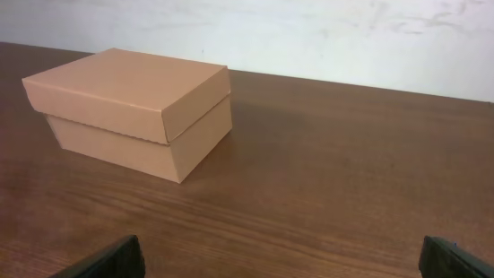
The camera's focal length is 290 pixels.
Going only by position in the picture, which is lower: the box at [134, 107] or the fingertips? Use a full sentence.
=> The fingertips are lower in the picture.
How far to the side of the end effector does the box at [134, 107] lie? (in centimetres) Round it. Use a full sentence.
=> Taken left-right from the claw, the box is located 15 centimetres to the left.
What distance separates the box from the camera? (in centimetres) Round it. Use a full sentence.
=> The camera is separated from the box by 29 centimetres.
